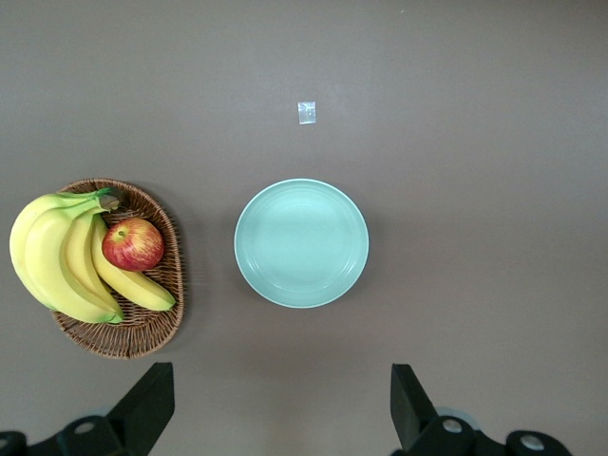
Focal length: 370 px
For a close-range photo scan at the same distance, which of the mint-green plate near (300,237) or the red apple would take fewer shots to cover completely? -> The red apple
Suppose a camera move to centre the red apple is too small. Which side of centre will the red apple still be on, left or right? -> Left
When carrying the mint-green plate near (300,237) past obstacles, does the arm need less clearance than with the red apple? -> No
